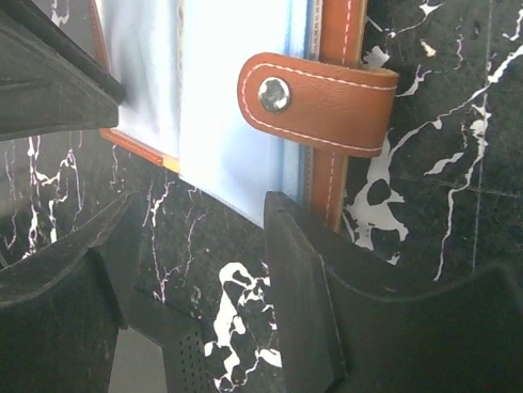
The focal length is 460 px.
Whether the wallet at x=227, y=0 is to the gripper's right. Yes.
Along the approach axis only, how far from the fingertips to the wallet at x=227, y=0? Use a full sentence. Measured along the approach axis, the fingertips are short of the wallet at x=227, y=0 by 4.8 centimetres.
